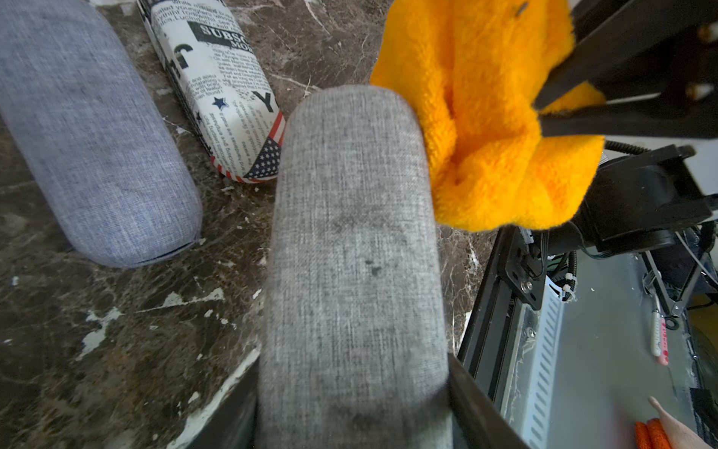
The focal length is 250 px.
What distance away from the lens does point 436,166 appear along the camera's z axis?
0.341 ft

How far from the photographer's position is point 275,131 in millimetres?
183

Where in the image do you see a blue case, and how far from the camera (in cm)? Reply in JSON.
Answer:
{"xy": [84, 126], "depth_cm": 12.3}

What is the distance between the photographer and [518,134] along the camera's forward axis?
0.311 feet

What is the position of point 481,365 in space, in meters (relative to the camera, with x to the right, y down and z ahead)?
(0.120, 0.129, 0.252)

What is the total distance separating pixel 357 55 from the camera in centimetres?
30.6

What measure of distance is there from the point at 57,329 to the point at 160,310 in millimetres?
41

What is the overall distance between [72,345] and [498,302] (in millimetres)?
347

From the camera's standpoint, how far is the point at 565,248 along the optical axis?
0.32 m

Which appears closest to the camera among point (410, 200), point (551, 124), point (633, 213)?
point (410, 200)

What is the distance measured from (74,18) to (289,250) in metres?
0.19

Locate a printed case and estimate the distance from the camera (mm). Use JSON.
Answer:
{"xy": [219, 86], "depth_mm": 164}

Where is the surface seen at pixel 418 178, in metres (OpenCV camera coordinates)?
(0.022, -0.016, 0.094)

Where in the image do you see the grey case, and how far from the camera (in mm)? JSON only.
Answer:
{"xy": [352, 240], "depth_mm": 82}

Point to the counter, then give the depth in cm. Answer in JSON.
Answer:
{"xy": [113, 330], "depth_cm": 13.3}

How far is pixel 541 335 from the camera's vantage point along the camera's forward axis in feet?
1.01

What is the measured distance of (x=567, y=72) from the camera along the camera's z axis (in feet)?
0.33

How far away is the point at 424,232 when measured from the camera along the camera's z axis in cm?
8.8

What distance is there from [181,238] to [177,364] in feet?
0.22

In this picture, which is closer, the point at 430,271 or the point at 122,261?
the point at 430,271
